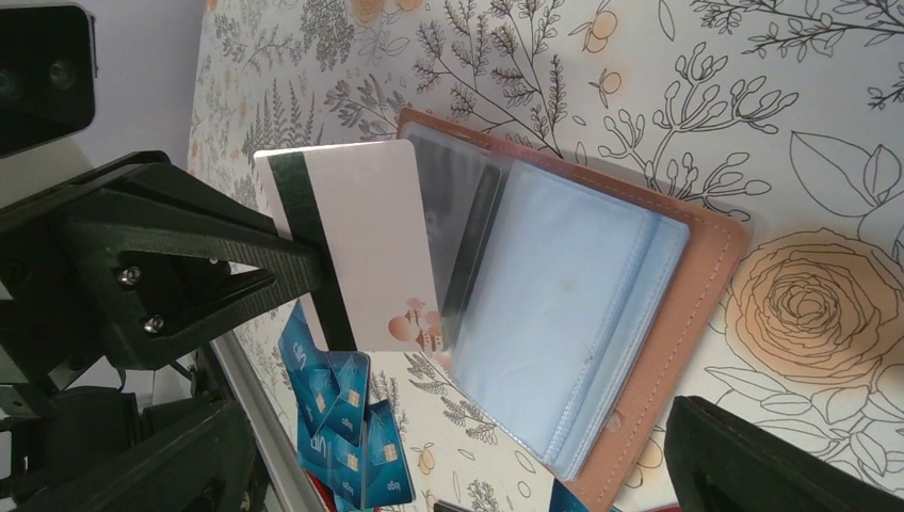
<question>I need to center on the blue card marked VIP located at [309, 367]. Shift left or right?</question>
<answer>Left</answer>
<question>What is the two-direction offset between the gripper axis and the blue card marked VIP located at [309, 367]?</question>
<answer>Left 10.5cm, then down 12.8cm</answer>
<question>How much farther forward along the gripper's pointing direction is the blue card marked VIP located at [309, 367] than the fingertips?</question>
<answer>~17.6cm</answer>
